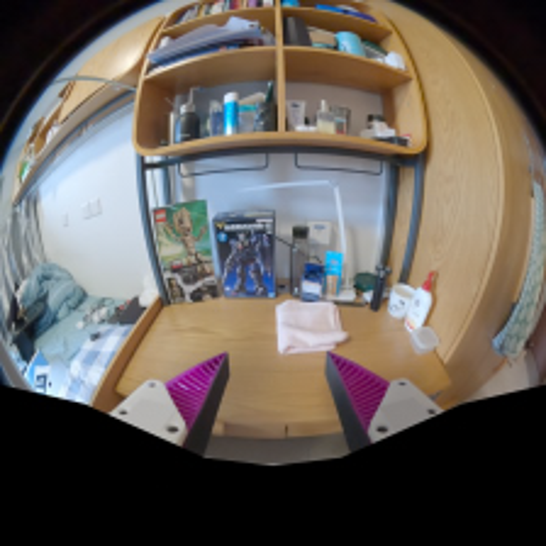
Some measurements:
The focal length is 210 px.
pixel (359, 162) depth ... 69.7 cm.
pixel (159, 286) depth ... 71.5 cm.
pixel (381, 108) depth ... 55.2 cm.
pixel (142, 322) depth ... 60.6 cm.
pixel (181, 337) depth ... 60.0 cm.
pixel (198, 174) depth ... 72.1 cm.
